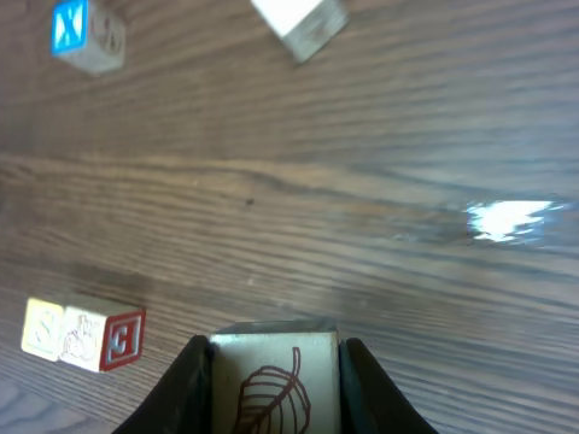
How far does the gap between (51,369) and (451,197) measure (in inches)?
10.54

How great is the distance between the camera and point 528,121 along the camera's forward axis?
162mm

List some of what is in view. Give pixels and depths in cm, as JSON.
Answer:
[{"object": "dark leaf drawing", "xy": [273, 392], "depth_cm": 8.4}]

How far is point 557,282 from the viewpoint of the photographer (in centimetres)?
15.3

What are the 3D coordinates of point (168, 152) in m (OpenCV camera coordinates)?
(-0.073, -0.039, 0.235)

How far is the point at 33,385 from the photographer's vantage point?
0.263m

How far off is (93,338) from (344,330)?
0.130m

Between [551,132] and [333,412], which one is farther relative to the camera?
[551,132]

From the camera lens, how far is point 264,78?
21.3 cm

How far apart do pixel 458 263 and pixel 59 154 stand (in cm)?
26.3

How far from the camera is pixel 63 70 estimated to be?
0.278 meters

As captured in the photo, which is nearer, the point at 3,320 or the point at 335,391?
the point at 335,391

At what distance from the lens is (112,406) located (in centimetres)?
23.5

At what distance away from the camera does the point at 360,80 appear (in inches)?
7.58

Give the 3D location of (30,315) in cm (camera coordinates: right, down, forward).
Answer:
(-14.9, 5.7, 22.4)

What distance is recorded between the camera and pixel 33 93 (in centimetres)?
28.9

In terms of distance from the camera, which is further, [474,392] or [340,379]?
[474,392]

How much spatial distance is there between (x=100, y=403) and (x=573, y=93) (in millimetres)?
295
